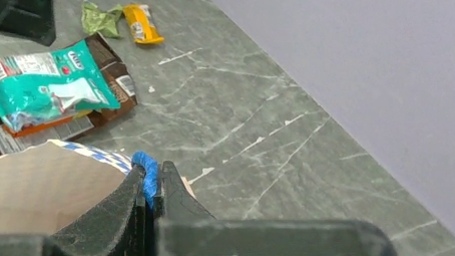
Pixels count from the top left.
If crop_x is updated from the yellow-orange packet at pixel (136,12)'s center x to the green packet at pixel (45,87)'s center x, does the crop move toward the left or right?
left
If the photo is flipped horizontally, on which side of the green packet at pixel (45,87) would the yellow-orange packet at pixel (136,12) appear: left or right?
left
